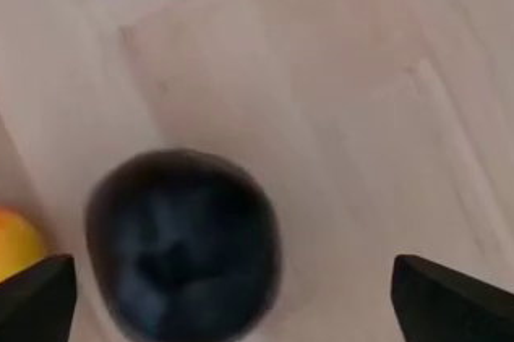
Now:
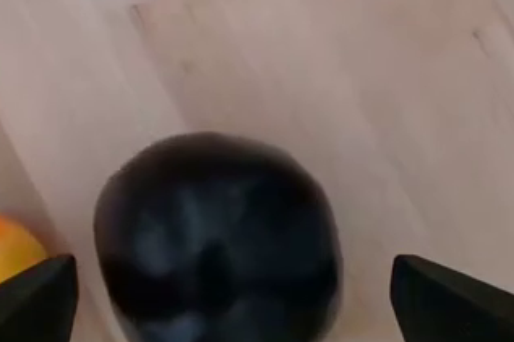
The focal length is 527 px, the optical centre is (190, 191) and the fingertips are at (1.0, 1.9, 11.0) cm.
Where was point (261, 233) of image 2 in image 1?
[217, 234]
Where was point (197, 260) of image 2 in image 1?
[165, 254]
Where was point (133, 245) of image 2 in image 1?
[115, 240]
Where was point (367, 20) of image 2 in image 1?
[318, 53]
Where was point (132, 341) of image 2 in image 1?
[111, 315]
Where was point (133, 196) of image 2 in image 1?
[115, 201]
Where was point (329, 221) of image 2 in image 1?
[273, 224]
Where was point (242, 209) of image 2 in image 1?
[203, 215]
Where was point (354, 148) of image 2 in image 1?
[301, 160]
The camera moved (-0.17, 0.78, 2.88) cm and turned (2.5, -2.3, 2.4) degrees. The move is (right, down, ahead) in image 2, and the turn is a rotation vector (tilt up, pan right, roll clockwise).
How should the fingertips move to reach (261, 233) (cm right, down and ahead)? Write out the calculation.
In image 1: (217, 234)
Lens distortion: small
With the camera's turn undone = (217, 234) rotated by (-2.5, 2.3, -2.4) degrees = (241, 256)
Shift in y = 256 − 233 = 23 px
Pixels from centre = 256 − 191 = 65 px
Depth = (focal length × move down − pixels from centre × move ahead) / shift = (527 × 0.78 − 65 × 2.88) / 23 = (411.06 − 187.2) / 23 = 223.86 / 23 = 9.7 cm
Right of the camera = (x − centre x) × depth / focal length = (261 − 190) × 9.7 / 527 = 1.3 cm
Down from the camera = (y − centre y) × depth / focal length = (233 − 191) × 9.7 / 527 = 0.8 cm
Offset = (right, down, depth) − fingertips = (1.3, 0.8, 9.7) − (1.0, 1.9, 11.0) = (0.3, -1.1, -1.3) cm
Would the fingertips close on that exact spot? maybe
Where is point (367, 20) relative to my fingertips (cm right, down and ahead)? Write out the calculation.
In image 1: (318, 53)
Lens distortion: small
With the camera's turn undone = (318, 53) rotated by (-2.5, 2.3, -2.4) degrees = (334, 70)
Shift in y = 70 − 20 = 50 px
Pixels from centre = 70 − 191 = -121 px
Depth = (focal length × move down − pixels from centre × move ahead) / shift = (527 × 0.78 − (-121) × 2.88) / 50 = (411.06 − (-348.48)) / 50 = 759.54 / 50 = 15.2 cm
Right of the camera = (x − centre x) × depth / focal length = (367 − 190) × 15.2 / 527 = 5.1 cm
Down from the camera = (y − centre y) × depth / focal length = (20 − 191) × 15.2 / 527 = -4.9 cm
Offset = (right, down, depth) − fingertips = (5.1, -4.9, 15.2) − (1.0, 1.9, 11.0) = (4.1, -6.8, 4.2) cm
Would the fingertips close on that exact spot? no
